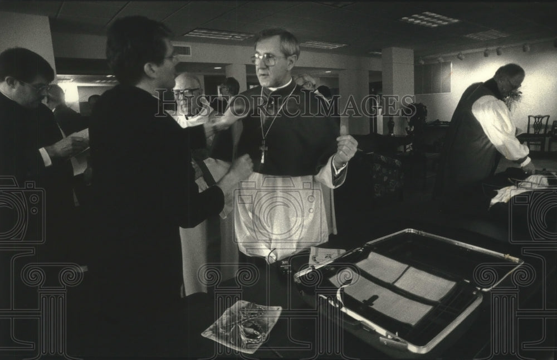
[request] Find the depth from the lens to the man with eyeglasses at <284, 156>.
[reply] About 170.3 cm
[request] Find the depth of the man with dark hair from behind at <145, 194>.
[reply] About 147.1 cm
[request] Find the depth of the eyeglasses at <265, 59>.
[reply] About 157.5 cm
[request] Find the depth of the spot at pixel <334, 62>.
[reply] About 164.5 cm
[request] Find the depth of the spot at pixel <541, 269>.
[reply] About 165.6 cm
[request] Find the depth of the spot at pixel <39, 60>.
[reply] About 148.4 cm
